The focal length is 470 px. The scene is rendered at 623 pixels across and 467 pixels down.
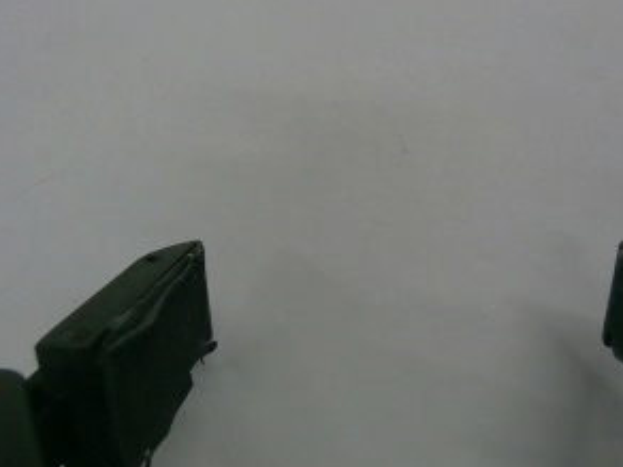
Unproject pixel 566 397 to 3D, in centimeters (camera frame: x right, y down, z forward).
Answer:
(6.1, 3.9, 10.4)

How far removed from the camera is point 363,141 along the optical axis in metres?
0.137

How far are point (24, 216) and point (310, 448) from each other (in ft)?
0.328

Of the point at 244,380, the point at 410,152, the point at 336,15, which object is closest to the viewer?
the point at 244,380

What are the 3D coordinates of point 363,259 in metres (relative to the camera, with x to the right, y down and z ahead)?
(0.014, 0.007, 0.122)

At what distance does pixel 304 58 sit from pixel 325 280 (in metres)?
0.076

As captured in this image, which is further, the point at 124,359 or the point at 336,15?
the point at 336,15

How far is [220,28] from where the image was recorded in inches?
6.31

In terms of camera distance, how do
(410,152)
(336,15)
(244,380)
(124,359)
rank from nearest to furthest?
(124,359) < (244,380) < (410,152) < (336,15)

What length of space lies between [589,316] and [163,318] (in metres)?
0.101

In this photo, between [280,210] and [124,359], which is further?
[280,210]

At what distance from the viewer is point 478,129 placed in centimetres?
13.5

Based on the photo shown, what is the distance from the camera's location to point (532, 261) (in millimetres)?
118

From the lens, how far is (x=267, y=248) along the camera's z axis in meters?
0.126

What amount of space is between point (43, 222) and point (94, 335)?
0.086 meters

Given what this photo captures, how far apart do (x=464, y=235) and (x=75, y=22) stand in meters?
0.149

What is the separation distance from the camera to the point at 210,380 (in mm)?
114

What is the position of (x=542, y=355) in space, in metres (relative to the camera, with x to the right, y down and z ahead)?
(0.057, 0.030, 0.108)

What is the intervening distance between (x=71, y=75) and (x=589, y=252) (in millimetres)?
166

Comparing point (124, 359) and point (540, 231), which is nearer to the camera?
point (124, 359)

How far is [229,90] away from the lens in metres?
0.149

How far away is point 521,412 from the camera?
104 millimetres

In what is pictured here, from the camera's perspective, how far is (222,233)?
129 mm
